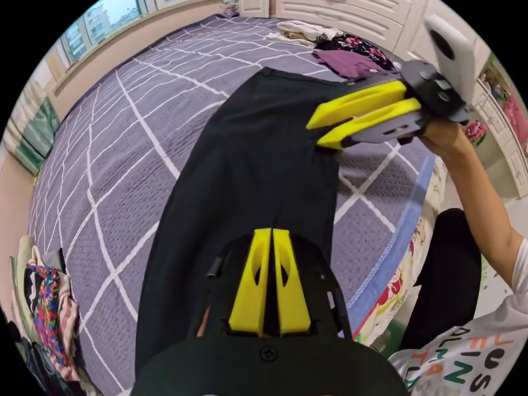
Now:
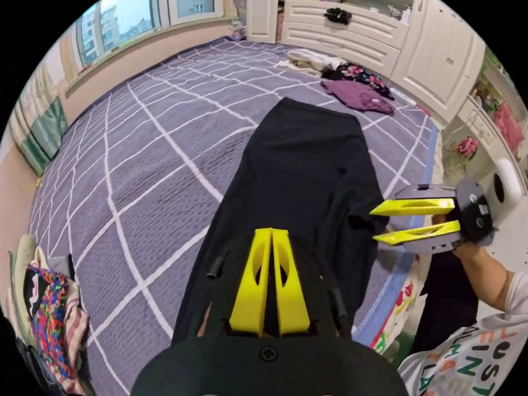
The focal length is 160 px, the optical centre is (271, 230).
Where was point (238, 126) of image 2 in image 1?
[211, 102]
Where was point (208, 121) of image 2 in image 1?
[182, 99]
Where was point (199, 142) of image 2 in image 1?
[171, 123]
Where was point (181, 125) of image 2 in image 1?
[156, 108]
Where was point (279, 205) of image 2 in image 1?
[241, 185]
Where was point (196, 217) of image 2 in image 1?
[159, 202]
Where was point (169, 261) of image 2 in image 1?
[134, 249]
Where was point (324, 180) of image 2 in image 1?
[298, 154]
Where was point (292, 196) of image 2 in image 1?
[257, 174]
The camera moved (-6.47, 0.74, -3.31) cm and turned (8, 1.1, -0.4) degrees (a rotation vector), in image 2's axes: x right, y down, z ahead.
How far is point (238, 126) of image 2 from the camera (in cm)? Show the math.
Same point in image 1: (211, 102)
Lens distortion: too large to triangulate
Depth ≈ 37.6 cm
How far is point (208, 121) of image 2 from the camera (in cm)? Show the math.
Same point in image 1: (182, 99)
Lens distortion: too large to triangulate
Depth ≈ 38.8 cm
